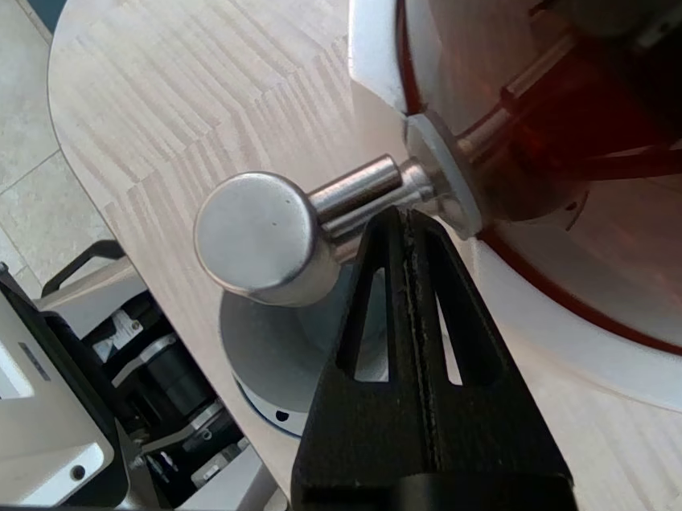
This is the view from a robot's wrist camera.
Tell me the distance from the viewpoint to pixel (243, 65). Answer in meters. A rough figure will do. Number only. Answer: 0.40
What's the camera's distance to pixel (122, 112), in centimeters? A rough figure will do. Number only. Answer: 40
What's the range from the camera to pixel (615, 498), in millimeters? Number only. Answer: 335
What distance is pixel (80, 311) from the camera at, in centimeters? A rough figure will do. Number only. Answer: 94
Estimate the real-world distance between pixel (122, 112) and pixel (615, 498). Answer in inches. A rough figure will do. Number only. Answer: 17
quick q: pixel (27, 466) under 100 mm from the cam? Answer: no
